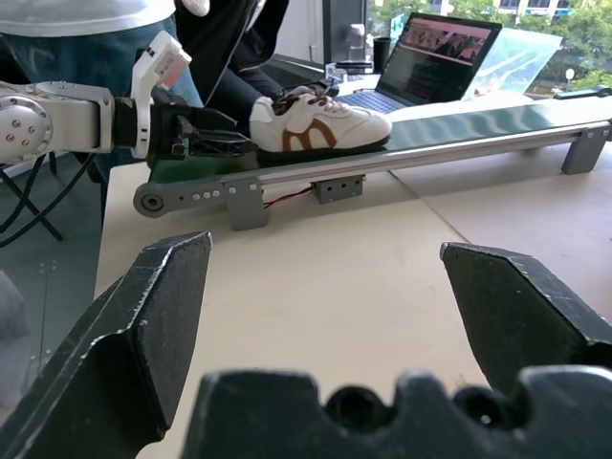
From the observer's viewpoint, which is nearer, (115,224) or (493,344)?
(493,344)

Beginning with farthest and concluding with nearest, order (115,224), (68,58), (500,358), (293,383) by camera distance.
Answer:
(68,58), (115,224), (500,358), (293,383)

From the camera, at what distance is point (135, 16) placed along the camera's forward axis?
64.5cm

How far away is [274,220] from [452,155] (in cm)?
21.2

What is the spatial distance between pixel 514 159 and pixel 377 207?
0.226m

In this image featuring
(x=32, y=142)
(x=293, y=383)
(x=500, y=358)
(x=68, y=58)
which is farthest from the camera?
(x=68, y=58)

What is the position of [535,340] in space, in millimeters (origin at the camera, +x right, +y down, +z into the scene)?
(42, 19, 67)

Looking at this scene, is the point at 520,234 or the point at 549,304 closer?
the point at 549,304

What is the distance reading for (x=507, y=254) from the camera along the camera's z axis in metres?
0.078

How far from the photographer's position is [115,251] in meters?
0.386

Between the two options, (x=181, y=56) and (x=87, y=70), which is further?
(x=87, y=70)

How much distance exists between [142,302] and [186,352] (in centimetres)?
2.2

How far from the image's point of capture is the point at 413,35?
0.874 m

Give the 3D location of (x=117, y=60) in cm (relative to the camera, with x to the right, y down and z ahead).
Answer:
(-33.0, -30.7, 67.1)

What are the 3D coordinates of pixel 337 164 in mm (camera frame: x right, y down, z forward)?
(37, -70, 396)

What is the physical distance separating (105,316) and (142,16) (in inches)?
29.52

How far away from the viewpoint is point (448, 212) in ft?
1.345

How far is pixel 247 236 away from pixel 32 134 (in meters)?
0.204

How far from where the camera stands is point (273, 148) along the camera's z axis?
406 mm

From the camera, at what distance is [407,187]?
0.456 metres

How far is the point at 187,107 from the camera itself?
376 mm

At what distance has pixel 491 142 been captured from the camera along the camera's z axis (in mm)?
427

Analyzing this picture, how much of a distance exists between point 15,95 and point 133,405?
336 millimetres
